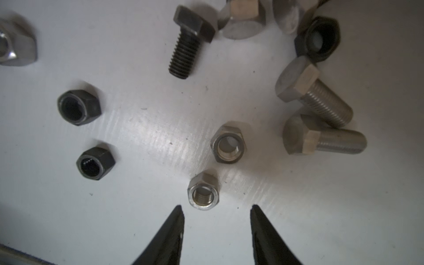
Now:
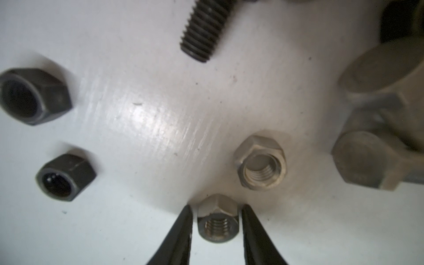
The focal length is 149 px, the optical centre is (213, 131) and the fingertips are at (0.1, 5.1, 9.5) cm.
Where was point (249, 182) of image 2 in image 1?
[221, 158]
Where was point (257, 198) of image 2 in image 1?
[233, 174]
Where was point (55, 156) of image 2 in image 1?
[88, 148]
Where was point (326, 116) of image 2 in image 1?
[273, 109]
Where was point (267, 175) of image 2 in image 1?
[234, 153]
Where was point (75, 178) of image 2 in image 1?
[102, 162]
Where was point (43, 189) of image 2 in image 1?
[80, 170]
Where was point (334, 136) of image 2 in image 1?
[282, 123]
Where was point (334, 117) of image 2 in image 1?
[278, 109]
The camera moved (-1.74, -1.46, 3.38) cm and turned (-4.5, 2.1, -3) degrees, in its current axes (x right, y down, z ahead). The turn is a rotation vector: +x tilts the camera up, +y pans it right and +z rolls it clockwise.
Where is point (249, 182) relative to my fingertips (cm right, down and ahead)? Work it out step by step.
Same point in image 1: (221, 158)
Lens distortion: small
Without the rotation = (221, 158) rotated by (4.5, -2.1, 3) degrees = (214, 146)
Parallax in y = 146 - 182 = -36 px
Pixels from centre = 146 - 131 = 15 px
Depth = (focal length * move down - pixels from centre * move ahead) / parallax = (149 * (-1.46) - 15 * 3.38) / (-36) = (-217.54 - 50.7) / (-36) = -268.24 / (-36) = 7.5 cm
Right of the camera: about 1.8 cm
Down from the camera: about 2.4 cm
From the fingertips = (right, down, depth) - fingertips = (1.8, 2.4, 7.5) - (0.1, 5.1, 9.5) = (1.7, -2.7, -2.0) cm
Between the fingers? no
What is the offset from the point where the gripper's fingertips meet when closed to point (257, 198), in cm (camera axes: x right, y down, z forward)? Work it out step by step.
Same point in image 1: (233, 174)
Lens distortion: small
Without the rotation = (233, 174) rotated by (4.5, -2.1, 3) degrees = (225, 162)
Parallax in y = 162 - 198 = -36 px
Pixels from centre = 162 - 131 = 31 px
Depth = (focal length * move down - pixels from centre * move ahead) / parallax = (149 * (-1.46) - 31 * 3.38) / (-36) = (-217.54 - 104.78) / (-36) = -322.32 / (-36) = 9.0 cm
Right of the camera: about 2.7 cm
Down from the camera: about 3.8 cm
From the fingertips = (right, down, depth) - fingertips = (2.7, 3.8, 9.0) - (0.1, 5.1, 9.5) = (2.6, -1.3, -0.5) cm
Between the fingers? maybe
